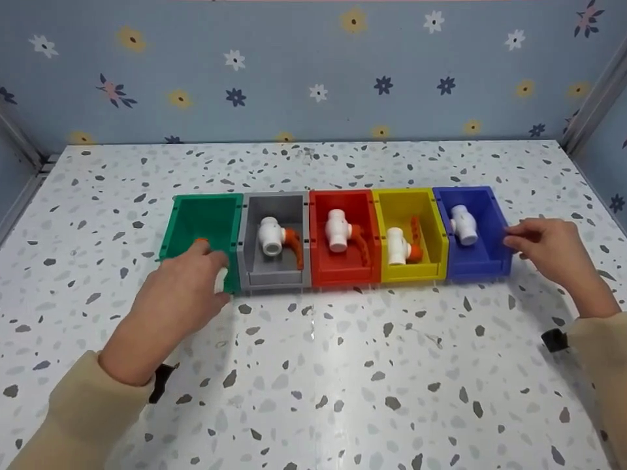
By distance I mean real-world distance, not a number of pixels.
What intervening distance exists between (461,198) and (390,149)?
222mm

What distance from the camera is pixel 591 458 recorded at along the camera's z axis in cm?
38.4

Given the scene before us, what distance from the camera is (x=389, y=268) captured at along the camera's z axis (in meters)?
0.525

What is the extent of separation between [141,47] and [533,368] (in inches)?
32.47

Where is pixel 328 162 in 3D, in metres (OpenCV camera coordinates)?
(0.033, -0.156, 0.738)

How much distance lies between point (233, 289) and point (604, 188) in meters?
0.814

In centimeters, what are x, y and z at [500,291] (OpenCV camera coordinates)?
(30.6, 9.3, 53.0)

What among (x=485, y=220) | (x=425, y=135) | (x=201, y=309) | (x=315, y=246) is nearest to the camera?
(x=201, y=309)

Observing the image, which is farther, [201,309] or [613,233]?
[613,233]

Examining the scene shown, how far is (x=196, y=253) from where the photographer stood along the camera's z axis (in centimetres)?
41.0

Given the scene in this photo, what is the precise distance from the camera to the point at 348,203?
0.606m

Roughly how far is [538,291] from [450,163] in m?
0.328

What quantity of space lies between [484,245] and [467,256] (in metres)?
0.037

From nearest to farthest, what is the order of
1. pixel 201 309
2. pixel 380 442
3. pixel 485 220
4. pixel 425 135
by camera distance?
pixel 201 309, pixel 380 442, pixel 485 220, pixel 425 135

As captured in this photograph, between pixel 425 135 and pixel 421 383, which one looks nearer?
pixel 421 383

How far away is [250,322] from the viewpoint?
523mm

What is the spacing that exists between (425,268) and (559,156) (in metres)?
0.491

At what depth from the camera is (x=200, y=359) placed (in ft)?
1.619

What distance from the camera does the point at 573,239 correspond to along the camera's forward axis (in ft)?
1.399

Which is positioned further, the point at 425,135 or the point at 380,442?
the point at 425,135

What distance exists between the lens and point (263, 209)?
2.003ft

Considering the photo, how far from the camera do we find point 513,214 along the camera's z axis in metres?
0.632

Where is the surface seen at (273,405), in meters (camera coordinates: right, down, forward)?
(-0.051, 0.221, 0.450)
